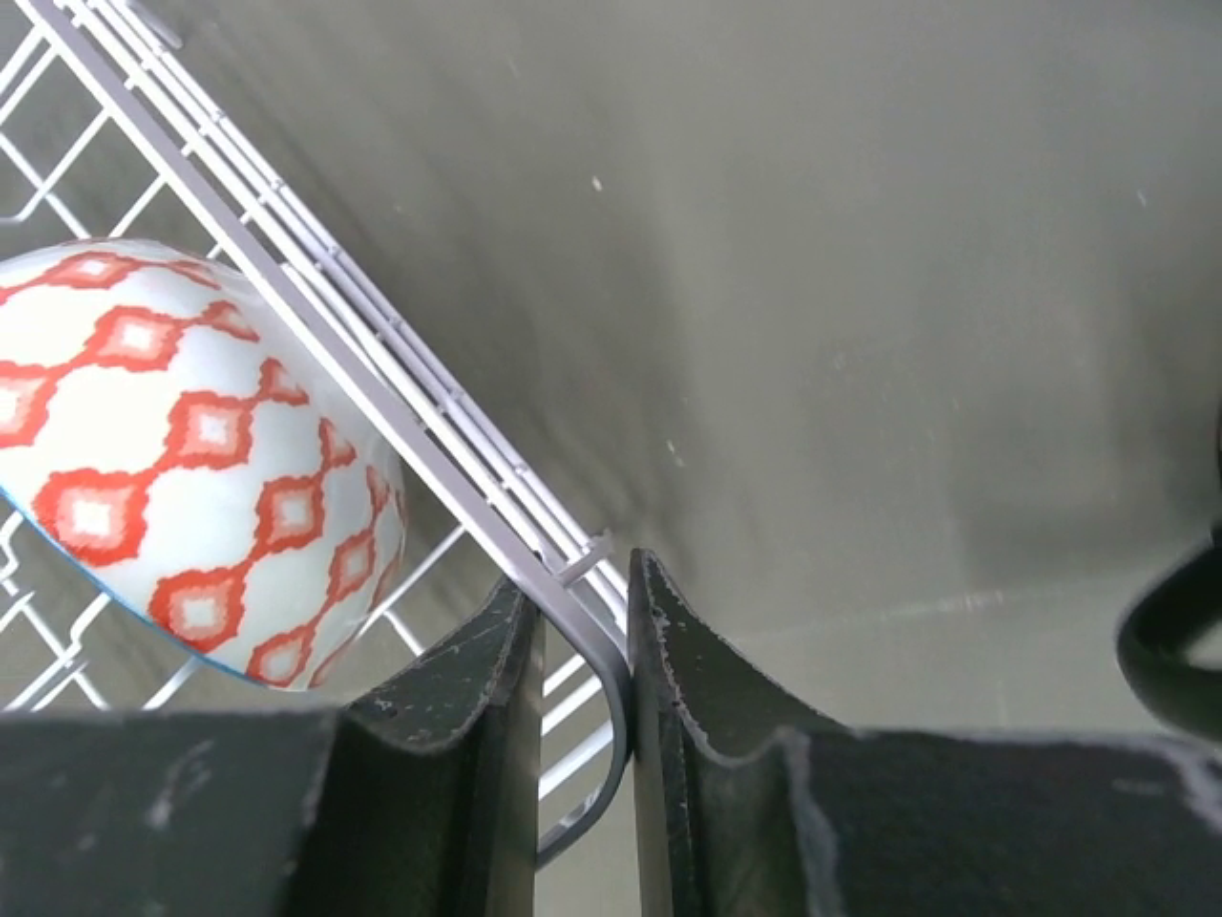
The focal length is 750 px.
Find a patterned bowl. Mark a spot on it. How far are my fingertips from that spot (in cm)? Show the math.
Where the fingertips would meet: pixel (592, 566), depth ≈ 14.9 cm
Patterned bowl: pixel (184, 449), depth ≈ 12.7 cm
Forward = object depth - fingertip depth = 12.7 - 14.9 = -2.2 cm
Right of the fingertips ≈ -6.9 cm
Down from the fingertips ≈ -2.3 cm
Distance = √(forward² + right² + down²) = √((-2.2)² + (-6.9)² + (-2.3)²) = 7.6 cm
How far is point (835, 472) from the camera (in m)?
0.217
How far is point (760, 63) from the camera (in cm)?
21.6
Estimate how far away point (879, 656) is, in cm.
21.6
